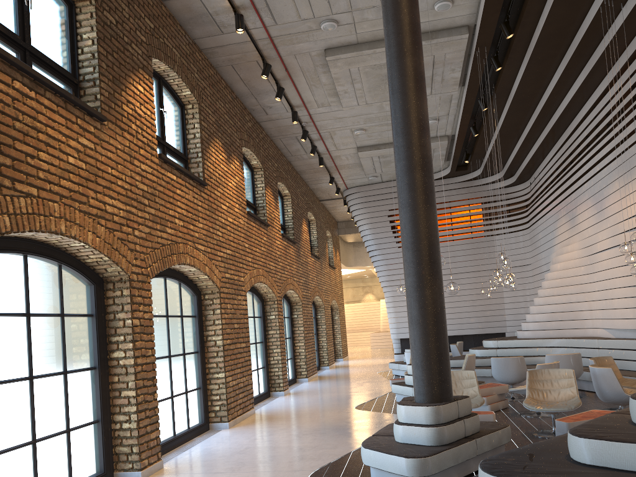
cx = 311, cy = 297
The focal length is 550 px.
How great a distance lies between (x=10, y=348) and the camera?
470 centimetres

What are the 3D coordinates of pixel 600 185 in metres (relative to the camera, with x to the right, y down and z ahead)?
(5.22, -2.03, 9.88)

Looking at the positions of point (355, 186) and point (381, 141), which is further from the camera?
point (355, 186)

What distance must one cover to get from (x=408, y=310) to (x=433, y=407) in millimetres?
970

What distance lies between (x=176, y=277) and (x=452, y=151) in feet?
33.2

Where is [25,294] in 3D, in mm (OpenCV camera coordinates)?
(-2578, -27, 4938)

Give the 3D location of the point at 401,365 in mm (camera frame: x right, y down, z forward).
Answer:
(2402, 1811, 14632)

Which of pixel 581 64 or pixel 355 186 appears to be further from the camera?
pixel 355 186

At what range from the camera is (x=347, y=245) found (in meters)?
31.0

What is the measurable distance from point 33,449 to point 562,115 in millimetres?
11022

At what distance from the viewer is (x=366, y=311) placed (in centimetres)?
3696

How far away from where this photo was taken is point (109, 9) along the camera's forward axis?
241 inches

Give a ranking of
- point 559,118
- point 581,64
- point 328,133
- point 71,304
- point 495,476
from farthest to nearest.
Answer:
point 328,133 → point 559,118 → point 581,64 → point 71,304 → point 495,476

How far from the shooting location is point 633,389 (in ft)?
23.4

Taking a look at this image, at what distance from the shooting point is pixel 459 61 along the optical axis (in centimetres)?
971

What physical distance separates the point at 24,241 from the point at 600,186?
938 centimetres

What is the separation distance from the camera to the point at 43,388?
16.6 ft

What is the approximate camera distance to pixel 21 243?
4.86 m

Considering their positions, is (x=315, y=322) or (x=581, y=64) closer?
(x=581, y=64)

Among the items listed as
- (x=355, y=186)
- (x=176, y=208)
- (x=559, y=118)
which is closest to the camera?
(x=176, y=208)

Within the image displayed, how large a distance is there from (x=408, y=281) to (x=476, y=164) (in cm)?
1216

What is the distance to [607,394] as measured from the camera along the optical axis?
22.2ft

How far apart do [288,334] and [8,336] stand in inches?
417
